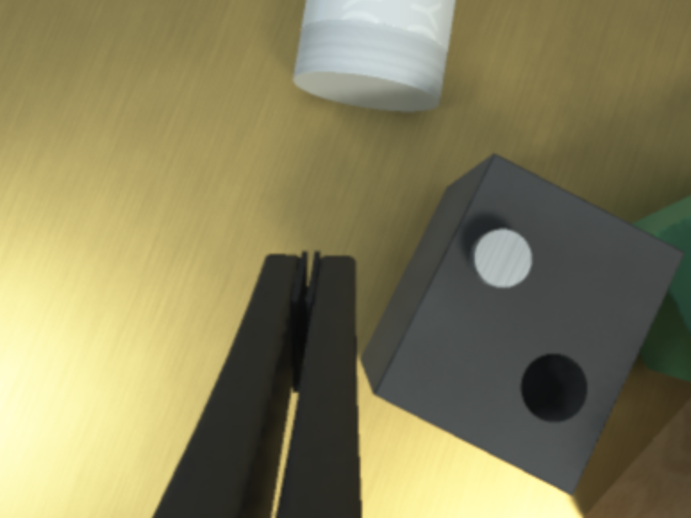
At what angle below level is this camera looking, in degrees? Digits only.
88

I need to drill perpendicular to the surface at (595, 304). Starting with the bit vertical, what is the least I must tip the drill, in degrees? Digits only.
0

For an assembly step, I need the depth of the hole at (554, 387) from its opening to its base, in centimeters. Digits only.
2

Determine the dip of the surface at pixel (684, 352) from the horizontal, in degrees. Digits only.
90

